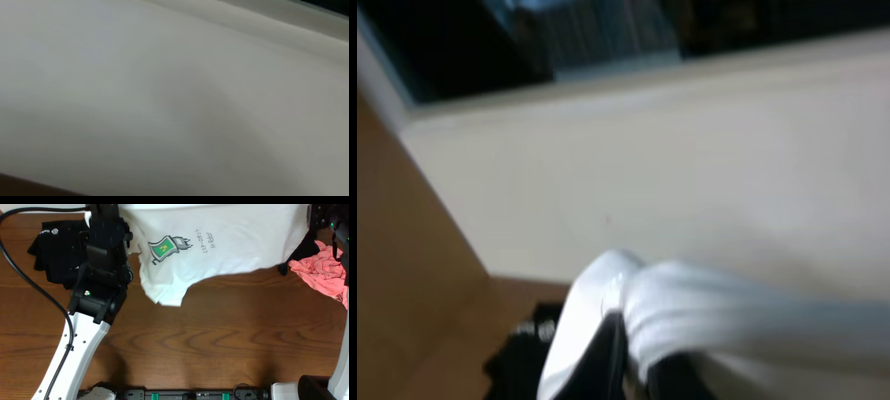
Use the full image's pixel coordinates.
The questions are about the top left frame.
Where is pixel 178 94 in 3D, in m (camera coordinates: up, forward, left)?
(0.003, 0.500, -0.005)

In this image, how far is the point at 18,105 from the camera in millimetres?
549

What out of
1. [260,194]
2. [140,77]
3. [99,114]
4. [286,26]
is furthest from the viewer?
[260,194]

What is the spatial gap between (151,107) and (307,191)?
9.79 inches

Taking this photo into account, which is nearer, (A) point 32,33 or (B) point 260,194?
(A) point 32,33

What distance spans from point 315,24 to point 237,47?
0.084 metres

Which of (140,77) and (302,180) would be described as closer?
(140,77)

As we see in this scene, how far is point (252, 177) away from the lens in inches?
22.44

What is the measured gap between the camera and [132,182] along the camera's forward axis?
61.6 cm

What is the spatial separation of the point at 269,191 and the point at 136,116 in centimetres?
21.7

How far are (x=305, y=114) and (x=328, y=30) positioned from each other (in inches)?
3.93

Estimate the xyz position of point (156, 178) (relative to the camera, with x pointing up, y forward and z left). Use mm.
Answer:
(-116, 603, 26)

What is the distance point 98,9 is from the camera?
0.447 meters

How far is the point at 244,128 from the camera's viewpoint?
51.6 cm

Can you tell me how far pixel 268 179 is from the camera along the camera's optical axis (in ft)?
1.867

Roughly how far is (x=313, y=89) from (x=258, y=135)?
91 mm

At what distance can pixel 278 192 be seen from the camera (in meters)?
0.582

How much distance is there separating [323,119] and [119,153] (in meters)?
0.269

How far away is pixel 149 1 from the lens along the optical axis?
436 mm

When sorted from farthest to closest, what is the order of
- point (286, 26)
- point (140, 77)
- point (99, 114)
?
point (99, 114) → point (140, 77) → point (286, 26)

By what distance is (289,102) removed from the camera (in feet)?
1.580

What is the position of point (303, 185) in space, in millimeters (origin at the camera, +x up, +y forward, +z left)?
(-119, 564, -178)
